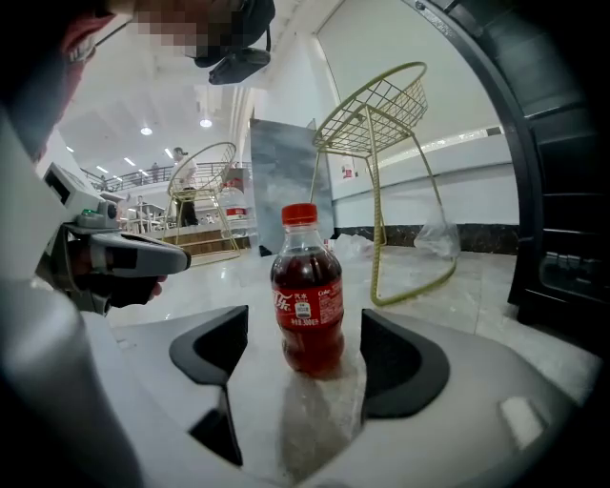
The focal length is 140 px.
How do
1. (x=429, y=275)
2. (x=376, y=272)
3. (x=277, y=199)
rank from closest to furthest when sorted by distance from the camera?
(x=376, y=272), (x=429, y=275), (x=277, y=199)

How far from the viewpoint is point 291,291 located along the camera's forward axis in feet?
0.315

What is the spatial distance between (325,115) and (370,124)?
94.4 centimetres

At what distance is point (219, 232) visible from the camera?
1.386 metres

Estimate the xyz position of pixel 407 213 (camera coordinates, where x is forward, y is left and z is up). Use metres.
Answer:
(0.569, -0.479, 0.111)

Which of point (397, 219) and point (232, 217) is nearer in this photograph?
point (397, 219)

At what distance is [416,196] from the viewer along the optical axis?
1.701ft

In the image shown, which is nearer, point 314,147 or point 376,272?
point 376,272

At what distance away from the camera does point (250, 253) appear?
940 millimetres

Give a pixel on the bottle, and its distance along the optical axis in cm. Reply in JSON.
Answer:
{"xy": [308, 306], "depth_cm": 9.3}

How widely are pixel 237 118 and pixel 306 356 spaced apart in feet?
21.956

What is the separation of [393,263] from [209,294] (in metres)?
0.539

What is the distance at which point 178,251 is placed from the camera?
0.406ft

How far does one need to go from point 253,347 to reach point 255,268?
0.419 metres

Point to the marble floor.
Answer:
[448,285]

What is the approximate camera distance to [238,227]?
1.181 meters

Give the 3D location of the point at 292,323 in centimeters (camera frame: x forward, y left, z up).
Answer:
(9.7, 0.8, -6.4)

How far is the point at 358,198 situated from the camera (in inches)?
31.65

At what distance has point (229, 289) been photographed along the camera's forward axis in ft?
1.163
